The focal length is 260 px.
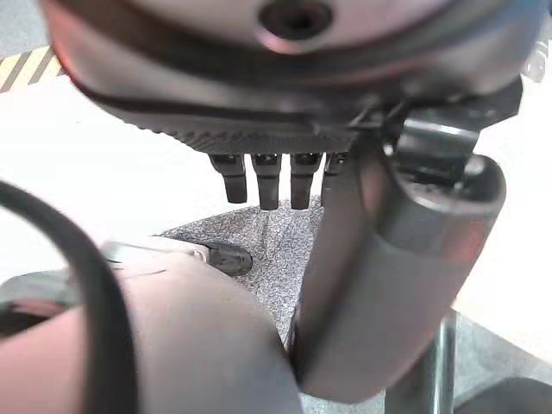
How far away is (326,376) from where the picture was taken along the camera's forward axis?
0.283 ft

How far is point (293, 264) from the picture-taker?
588 millimetres

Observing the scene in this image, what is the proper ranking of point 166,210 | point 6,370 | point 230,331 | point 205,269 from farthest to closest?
point 166,210 → point 205,269 → point 230,331 → point 6,370

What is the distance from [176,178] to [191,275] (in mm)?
545

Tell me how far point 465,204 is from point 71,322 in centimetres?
9.2

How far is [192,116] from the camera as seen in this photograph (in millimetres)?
61

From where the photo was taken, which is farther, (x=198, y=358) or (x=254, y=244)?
(x=254, y=244)

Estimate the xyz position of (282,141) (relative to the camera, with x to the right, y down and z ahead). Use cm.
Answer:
(-0.2, -2.2, 7.4)

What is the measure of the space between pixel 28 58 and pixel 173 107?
0.976 meters

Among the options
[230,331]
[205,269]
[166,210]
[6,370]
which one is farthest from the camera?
[166,210]

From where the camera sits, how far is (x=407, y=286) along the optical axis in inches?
2.41

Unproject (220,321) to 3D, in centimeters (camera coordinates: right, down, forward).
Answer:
(-1.9, 2.9, 7.4)

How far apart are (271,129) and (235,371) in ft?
0.202

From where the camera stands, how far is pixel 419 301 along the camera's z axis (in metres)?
0.063

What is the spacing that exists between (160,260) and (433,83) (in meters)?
0.121

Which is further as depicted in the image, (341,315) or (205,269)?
(205,269)

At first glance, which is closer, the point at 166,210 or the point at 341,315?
the point at 341,315

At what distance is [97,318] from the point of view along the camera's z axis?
2.52 inches

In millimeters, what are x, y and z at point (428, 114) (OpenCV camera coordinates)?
(29, -21, 53)

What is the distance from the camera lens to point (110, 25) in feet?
0.149

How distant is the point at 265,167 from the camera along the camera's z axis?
15.2cm

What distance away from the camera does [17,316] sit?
0.075 m
